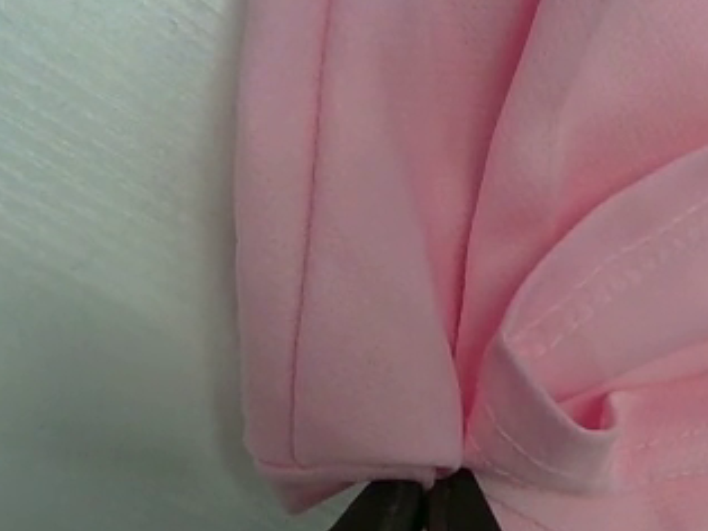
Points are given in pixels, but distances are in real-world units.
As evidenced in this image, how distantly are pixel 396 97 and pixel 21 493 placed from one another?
8.3cm

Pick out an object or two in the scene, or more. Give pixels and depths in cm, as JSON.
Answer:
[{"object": "cloth", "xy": [646, 212], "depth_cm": 15.0}]

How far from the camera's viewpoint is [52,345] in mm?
133

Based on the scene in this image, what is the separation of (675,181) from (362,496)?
0.078 metres

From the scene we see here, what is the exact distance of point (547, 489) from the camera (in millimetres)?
156

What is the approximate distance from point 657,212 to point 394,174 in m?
0.047

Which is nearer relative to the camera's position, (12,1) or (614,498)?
(12,1)

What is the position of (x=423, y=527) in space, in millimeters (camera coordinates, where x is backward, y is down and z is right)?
(-126, 39, 10)

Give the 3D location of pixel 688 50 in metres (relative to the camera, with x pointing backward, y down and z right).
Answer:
(-0.152, -0.037, 0.058)

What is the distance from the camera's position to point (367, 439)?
0.451 feet

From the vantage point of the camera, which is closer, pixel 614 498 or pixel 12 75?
pixel 12 75

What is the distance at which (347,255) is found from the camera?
0.455 ft

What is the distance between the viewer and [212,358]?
0.459 feet

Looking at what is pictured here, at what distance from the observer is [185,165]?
0.443ft

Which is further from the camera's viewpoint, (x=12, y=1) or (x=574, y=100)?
(x=574, y=100)

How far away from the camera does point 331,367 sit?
5.41 inches

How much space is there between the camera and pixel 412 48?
0.472ft
